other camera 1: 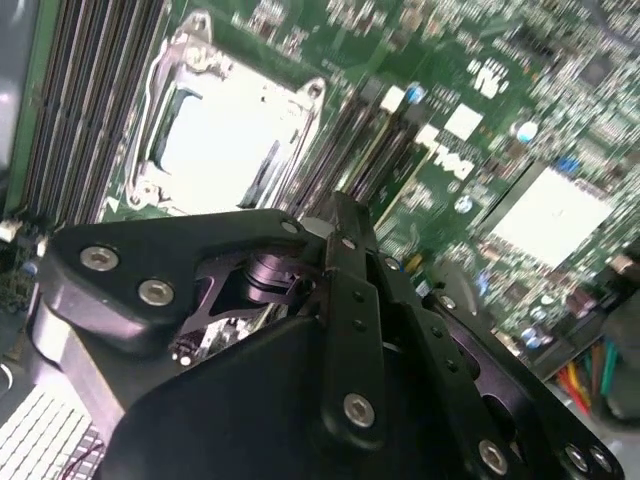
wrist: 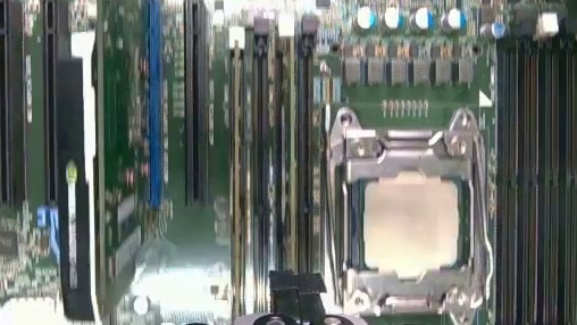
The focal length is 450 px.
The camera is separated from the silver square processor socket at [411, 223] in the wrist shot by 8 inches.
